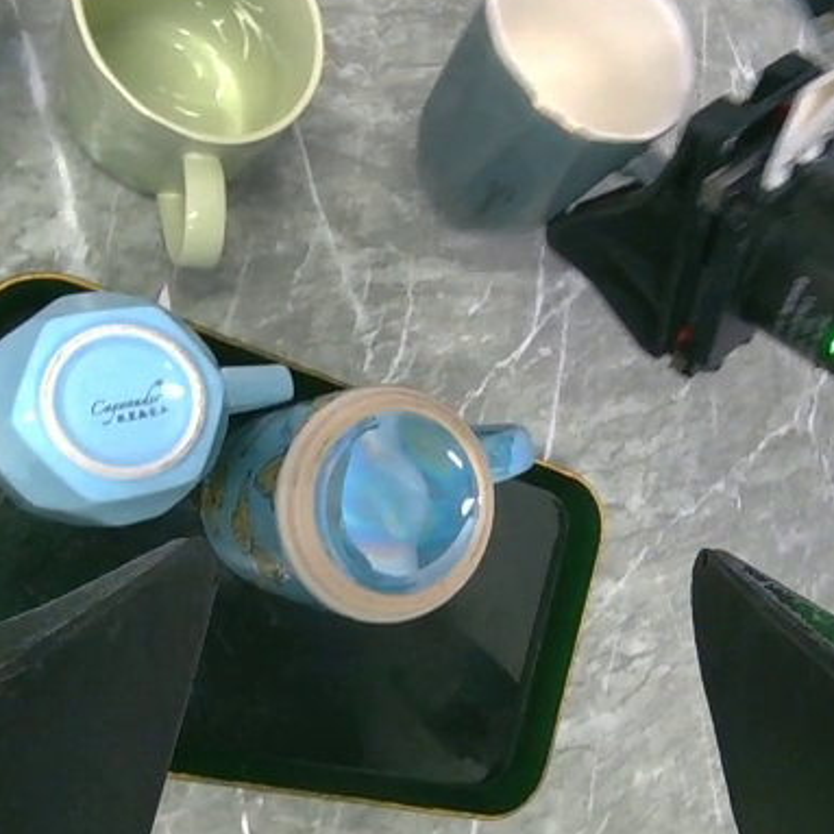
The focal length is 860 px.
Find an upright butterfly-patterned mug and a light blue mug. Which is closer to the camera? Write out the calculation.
Upright butterfly-patterned mug: at (382, 510), depth ≈ 29.7 cm
Light blue mug: at (114, 401), depth ≈ 25.3 cm
Comparison: 25.3 < 29.7
Answer: light blue mug
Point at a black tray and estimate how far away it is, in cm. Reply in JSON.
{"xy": [443, 702], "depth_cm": 43.7}
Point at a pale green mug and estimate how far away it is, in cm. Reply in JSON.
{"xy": [192, 53], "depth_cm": 37.9}
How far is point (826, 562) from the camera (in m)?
0.599
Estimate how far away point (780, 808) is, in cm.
10.3
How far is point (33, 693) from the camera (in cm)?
9.2
